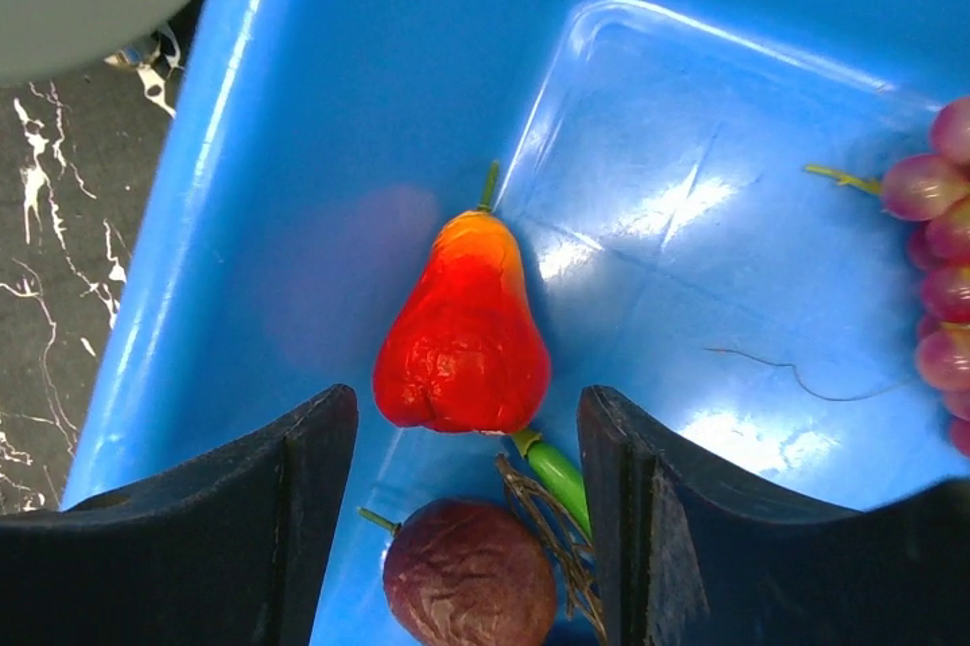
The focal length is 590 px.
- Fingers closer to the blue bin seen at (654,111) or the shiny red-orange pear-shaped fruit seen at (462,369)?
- I'd say the shiny red-orange pear-shaped fruit.
